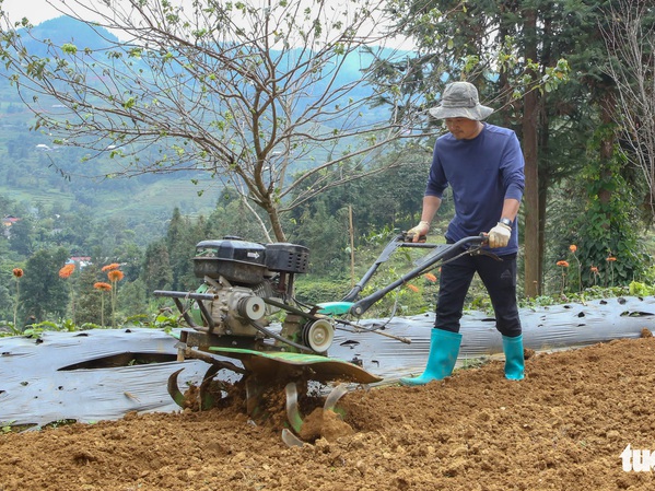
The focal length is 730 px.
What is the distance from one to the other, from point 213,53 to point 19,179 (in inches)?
1758

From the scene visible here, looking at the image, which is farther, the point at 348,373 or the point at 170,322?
the point at 170,322

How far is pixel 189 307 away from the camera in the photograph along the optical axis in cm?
400

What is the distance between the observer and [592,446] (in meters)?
3.10

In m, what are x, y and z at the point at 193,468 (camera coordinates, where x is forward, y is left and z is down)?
(3.03, 0.55, 0.92)

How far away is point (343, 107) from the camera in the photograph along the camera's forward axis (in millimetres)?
6260

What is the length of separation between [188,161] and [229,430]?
3440 millimetres

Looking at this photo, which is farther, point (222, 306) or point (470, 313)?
point (470, 313)

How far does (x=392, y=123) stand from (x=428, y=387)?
2.77 metres

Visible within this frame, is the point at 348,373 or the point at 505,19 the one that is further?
the point at 505,19

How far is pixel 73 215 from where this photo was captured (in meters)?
29.6

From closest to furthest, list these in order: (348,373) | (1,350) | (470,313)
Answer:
1. (348,373)
2. (1,350)
3. (470,313)

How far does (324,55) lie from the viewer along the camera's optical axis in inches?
230

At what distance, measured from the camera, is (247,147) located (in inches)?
245

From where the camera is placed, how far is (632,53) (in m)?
10.9

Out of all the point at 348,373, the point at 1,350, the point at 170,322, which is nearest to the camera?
the point at 348,373

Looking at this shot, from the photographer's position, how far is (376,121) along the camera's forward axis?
21.1 feet

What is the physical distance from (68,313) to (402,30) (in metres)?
7.95

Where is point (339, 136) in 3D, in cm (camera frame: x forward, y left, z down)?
(625, -10, -93)

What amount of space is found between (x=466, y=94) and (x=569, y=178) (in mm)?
10187

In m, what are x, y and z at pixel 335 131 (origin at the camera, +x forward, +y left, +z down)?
(6.30, -0.07, -0.98)

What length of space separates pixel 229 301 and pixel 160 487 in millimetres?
1008

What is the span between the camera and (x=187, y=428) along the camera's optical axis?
362 centimetres
